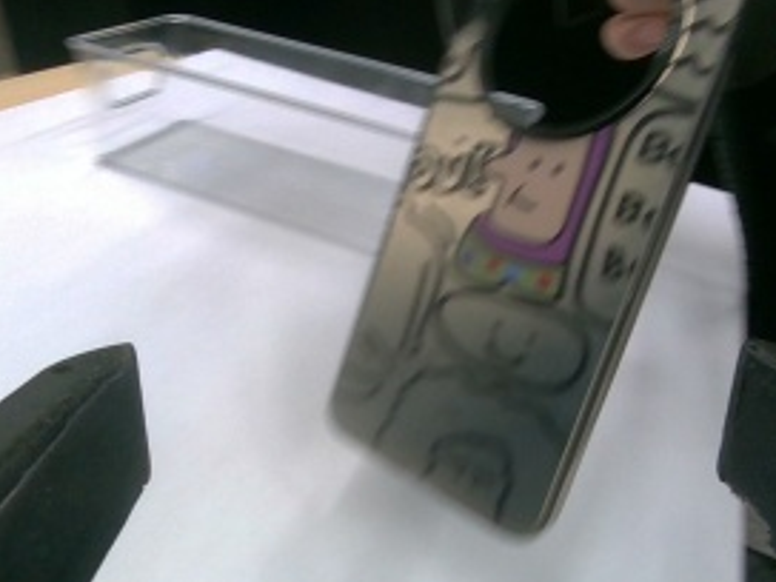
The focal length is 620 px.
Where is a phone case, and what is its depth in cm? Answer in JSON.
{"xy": [537, 203], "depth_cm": 16.2}
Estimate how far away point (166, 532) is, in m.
0.195
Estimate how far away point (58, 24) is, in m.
1.203
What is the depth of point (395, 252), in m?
0.183
